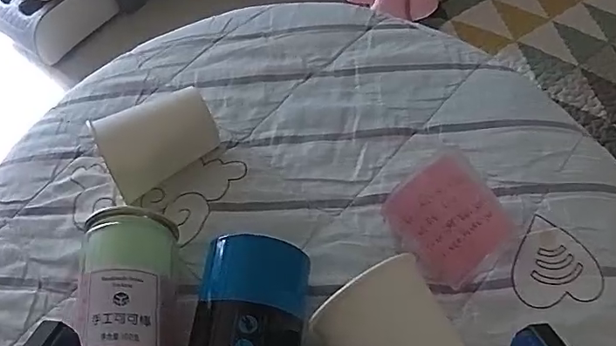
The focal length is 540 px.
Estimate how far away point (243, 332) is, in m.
0.281
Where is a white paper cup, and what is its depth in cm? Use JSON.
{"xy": [385, 324], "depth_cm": 26.9}
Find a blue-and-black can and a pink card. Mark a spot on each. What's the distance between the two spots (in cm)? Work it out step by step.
Blue-and-black can: pixel (249, 321), depth ≈ 28.6 cm
Pink card: pixel (442, 214), depth ≈ 30.5 cm
Offset in the image plane ≈ 12.5 cm
Depth offset = 30.5 − 28.6 = 1.9 cm
Distance = √(offset in the image plane² + depth offset²) = √(12.5² + 1.9²) = 12.6 cm
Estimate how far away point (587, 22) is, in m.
0.898
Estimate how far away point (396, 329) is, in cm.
26.8
